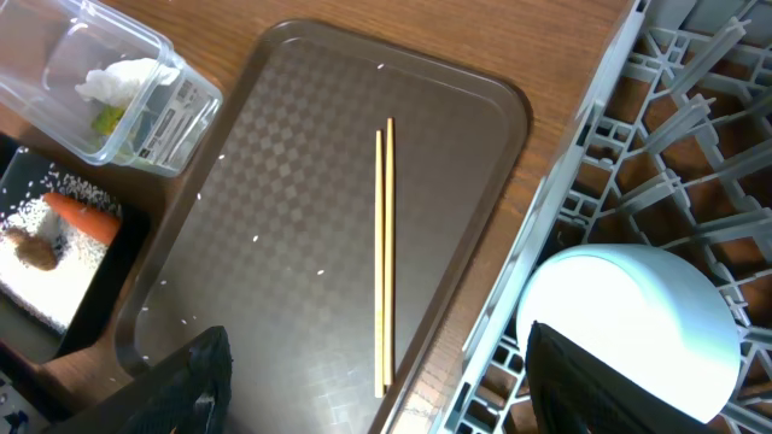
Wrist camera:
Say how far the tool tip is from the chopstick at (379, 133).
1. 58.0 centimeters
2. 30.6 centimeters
2
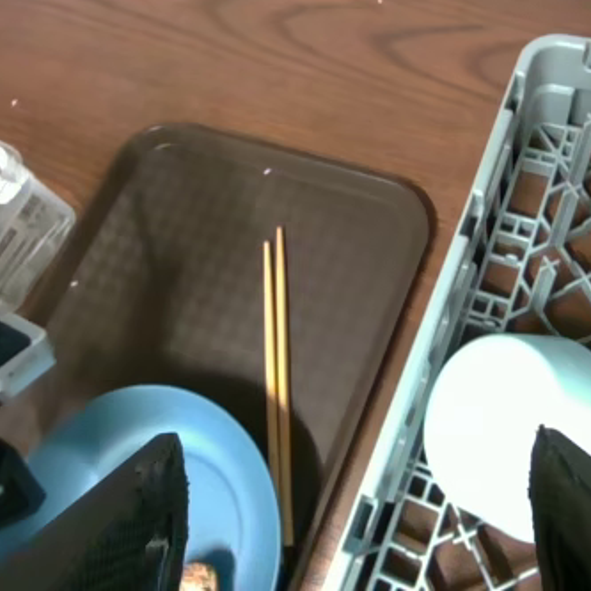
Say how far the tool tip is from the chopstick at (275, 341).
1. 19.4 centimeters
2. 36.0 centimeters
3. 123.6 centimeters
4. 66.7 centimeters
2
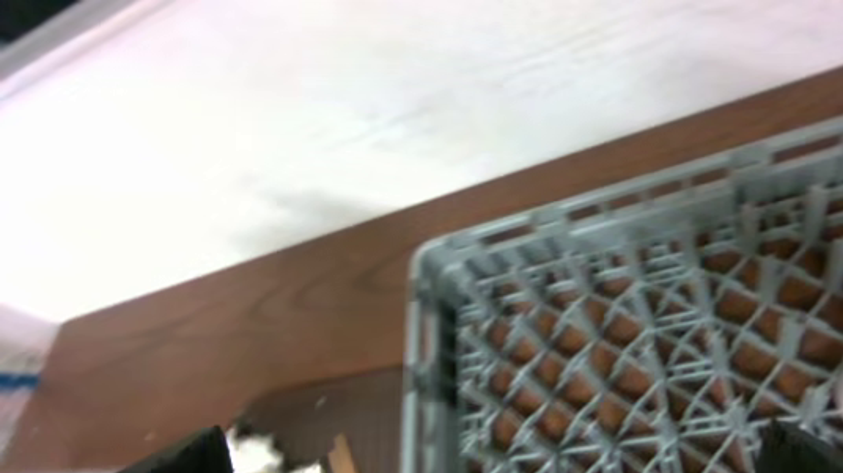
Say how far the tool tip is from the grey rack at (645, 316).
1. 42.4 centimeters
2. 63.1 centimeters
1
